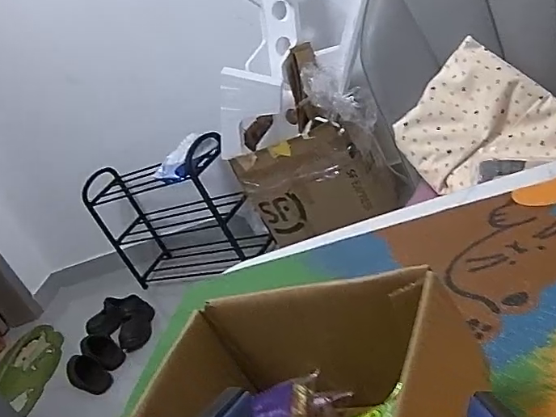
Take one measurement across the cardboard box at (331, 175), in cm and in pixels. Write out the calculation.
True size ≈ 41.8 cm
Edge pixels: (254, 206), (374, 159)
Size in the image = √((374 - 254)² + (206 - 159)²) = 129 px
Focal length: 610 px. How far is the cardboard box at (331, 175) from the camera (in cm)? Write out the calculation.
Depth = focal length · true size / size in the image = 610 · 41.8 / 129 = 197.7 cm
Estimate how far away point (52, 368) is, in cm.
220.2
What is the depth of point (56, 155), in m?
2.346
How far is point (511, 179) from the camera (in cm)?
53.8
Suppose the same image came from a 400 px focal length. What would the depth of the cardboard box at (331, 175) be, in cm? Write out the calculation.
Depth = focal length · true size / size in the image = 400 · 41.8 / 129 = 129.6 cm
